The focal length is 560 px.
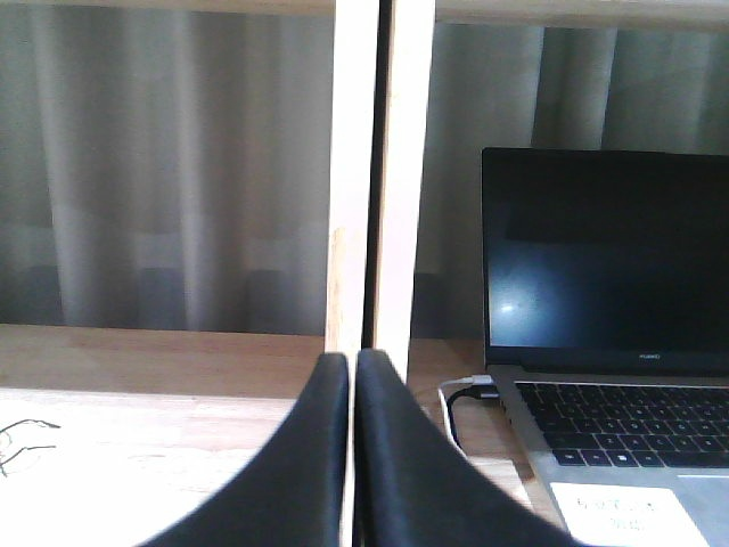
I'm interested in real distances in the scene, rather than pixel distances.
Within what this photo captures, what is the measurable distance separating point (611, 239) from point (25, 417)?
521mm

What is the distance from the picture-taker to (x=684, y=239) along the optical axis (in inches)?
21.10

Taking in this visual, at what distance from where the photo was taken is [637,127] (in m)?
0.641

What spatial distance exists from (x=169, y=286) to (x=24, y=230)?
0.173 m

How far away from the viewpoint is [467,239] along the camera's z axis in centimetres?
64.5

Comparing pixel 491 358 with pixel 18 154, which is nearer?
pixel 491 358

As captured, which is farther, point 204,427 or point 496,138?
point 496,138

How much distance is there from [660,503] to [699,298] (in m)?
0.243

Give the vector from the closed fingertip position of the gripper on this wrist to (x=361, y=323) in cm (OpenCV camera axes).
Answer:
(0.4, 0.2, 12.3)

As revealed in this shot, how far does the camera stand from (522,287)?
0.527 meters

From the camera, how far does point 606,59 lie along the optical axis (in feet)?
2.016

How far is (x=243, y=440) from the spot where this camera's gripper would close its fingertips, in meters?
0.326

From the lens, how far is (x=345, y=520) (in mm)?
151

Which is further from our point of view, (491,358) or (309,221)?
(309,221)

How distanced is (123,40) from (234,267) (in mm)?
268

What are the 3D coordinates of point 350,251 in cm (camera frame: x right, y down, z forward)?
(-0.1, 0.1, 23.9)

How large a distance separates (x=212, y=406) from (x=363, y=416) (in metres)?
0.387

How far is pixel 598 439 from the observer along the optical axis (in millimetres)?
420

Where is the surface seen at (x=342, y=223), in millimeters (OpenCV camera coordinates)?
(-4, -11, 239)

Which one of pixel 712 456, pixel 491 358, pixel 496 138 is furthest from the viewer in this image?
pixel 496 138

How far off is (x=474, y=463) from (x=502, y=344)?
14.2cm

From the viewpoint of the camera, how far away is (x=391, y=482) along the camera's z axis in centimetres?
7.4

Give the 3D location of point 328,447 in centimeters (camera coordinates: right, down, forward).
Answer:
(-0.3, 3.0, 8.4)

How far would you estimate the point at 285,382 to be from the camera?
1.628ft

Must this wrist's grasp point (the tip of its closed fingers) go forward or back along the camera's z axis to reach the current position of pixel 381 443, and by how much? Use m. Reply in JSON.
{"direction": "back", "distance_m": 0.035}

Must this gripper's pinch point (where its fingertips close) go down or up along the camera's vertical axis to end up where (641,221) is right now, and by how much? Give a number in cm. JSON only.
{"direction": "up", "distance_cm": 5.6}

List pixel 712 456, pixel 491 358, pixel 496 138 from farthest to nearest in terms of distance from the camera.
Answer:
pixel 496 138 → pixel 491 358 → pixel 712 456
